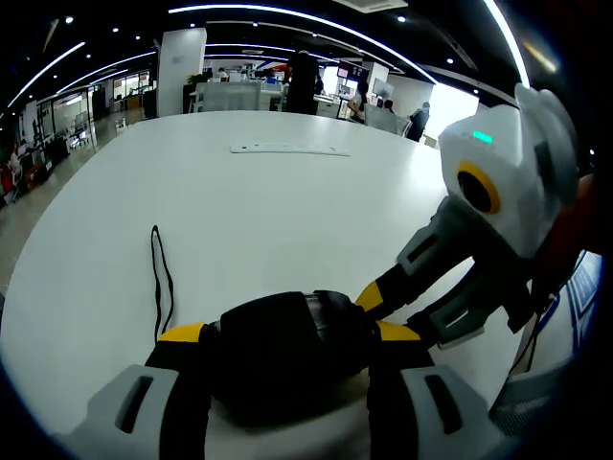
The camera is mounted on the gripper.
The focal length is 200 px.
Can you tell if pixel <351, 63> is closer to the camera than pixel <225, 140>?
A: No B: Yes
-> A: No
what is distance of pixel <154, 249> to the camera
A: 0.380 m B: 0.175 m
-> B: 0.175 m
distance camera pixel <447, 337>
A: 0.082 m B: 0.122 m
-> A: 0.082 m
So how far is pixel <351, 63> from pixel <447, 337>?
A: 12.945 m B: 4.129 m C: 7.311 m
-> B: 4.129 m
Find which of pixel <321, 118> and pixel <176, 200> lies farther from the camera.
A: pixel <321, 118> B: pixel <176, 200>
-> A: pixel <321, 118>
